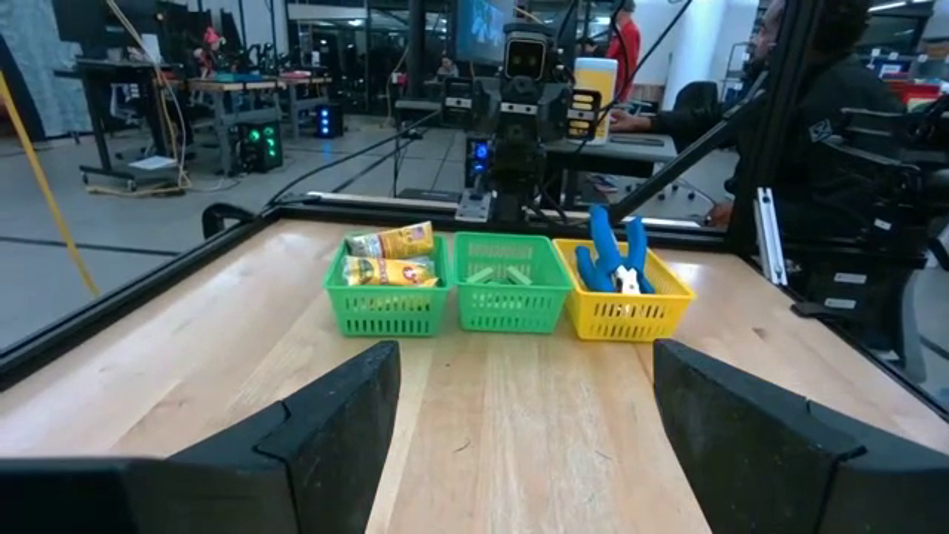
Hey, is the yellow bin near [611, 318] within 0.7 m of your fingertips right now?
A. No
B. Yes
B.
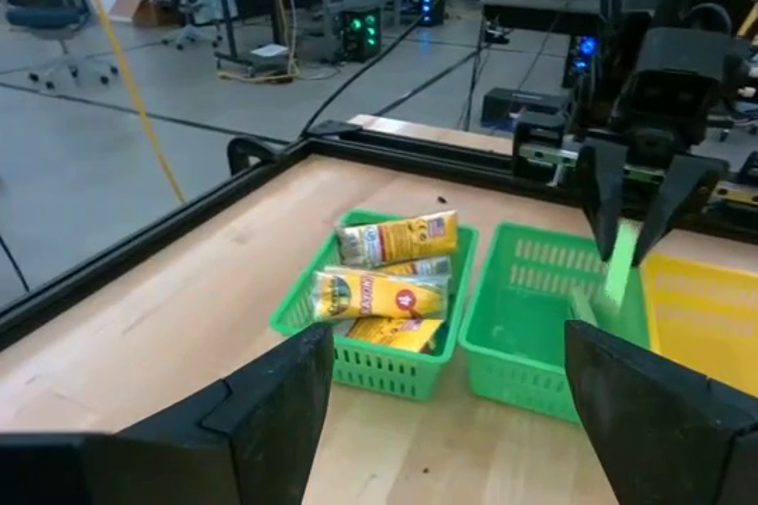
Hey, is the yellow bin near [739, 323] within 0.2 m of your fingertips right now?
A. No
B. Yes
A.
